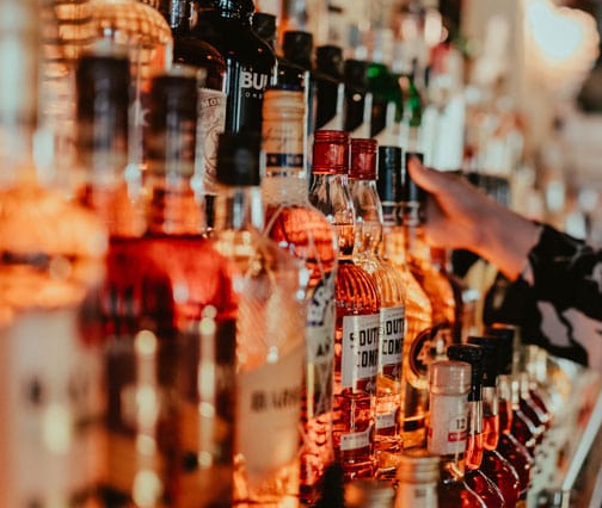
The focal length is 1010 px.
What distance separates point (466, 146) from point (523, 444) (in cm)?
109

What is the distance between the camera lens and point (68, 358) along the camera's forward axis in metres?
0.56

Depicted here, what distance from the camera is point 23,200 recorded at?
1.89 feet

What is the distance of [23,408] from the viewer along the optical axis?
1.78ft

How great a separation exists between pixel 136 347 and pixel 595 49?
4.31 metres

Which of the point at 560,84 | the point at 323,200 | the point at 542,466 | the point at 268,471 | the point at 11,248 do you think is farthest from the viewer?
the point at 560,84

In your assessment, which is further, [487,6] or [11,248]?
[487,6]

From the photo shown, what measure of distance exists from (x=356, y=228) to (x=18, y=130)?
1.57 ft

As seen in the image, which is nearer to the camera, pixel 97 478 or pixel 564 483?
pixel 97 478

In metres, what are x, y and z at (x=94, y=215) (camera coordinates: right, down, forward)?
(-0.12, -0.02, 0.62)

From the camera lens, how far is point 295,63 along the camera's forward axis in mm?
1109

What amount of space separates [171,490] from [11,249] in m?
0.18

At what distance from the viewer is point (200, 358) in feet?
2.08

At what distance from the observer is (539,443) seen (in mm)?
1293

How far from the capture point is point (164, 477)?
62 cm

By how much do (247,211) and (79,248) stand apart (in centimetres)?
17

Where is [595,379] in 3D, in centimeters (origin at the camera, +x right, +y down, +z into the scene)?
(80, 35, 273)

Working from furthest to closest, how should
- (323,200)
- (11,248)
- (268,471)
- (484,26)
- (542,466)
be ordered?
(484,26)
(542,466)
(323,200)
(268,471)
(11,248)

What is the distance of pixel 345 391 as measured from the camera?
87cm

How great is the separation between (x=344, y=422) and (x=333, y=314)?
109mm

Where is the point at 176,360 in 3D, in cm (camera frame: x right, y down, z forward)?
(-8, 6, 62)

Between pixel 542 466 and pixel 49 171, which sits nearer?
pixel 49 171

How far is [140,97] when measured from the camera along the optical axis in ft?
2.48
